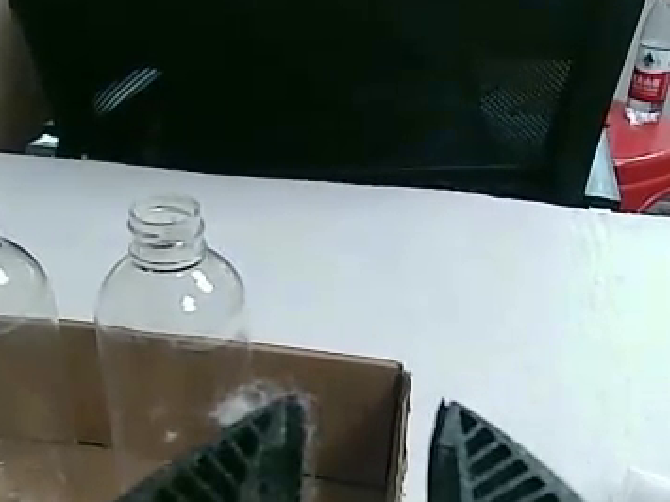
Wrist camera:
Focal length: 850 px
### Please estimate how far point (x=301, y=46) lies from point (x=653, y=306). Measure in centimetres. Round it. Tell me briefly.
Just about 36 cm.

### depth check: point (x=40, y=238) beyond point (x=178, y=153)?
no

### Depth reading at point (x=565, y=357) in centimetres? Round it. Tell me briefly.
37 cm, roughly.

